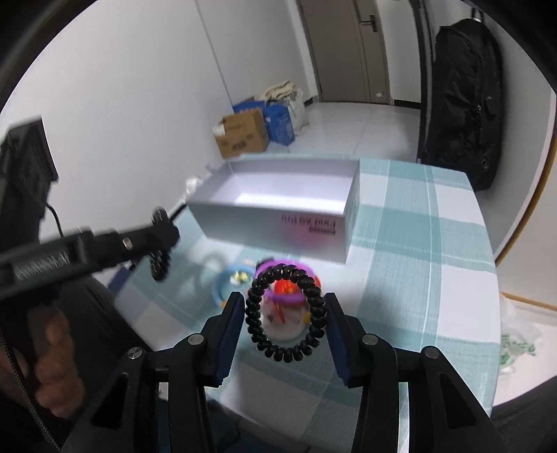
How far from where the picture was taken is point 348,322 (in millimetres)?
87

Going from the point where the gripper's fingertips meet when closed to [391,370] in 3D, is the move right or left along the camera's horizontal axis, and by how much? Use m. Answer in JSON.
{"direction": "right", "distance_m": 0.034}

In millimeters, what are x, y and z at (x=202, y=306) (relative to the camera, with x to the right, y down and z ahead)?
(-83, 66, 201)

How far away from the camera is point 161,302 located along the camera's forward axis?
0.21 metres

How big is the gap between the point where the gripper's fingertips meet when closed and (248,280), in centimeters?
9.0

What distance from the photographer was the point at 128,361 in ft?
0.18

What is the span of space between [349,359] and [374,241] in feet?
0.55

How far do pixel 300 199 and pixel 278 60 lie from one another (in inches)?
76.19

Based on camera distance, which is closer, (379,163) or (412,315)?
(412,315)

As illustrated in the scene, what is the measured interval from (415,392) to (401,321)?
4.27 inches

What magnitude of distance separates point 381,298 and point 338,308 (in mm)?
93

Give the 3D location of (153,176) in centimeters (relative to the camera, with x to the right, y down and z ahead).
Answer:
(-63.5, -31.6, 87.0)

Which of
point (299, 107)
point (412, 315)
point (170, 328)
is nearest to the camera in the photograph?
point (412, 315)

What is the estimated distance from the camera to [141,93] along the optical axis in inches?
25.38

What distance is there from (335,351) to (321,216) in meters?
0.11

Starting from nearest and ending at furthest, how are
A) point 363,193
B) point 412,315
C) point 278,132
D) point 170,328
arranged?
point 412,315 → point 170,328 → point 363,193 → point 278,132

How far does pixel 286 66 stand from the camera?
60.35 inches

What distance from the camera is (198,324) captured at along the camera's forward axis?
0.19 metres

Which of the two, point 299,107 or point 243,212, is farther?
point 299,107

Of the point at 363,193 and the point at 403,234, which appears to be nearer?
the point at 403,234

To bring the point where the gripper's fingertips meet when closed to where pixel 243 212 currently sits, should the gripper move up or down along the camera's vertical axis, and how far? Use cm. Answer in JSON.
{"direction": "up", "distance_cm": 6.4}

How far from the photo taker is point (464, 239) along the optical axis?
0.18 metres

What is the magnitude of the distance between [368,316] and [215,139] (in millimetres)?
1186

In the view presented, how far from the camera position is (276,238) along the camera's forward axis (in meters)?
0.21

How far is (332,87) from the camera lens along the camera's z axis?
1930mm

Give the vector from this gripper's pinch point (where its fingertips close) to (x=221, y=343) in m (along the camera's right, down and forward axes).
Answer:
(-0.025, 0.002, -0.056)

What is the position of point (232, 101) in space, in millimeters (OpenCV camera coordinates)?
(-338, -913, 1158)
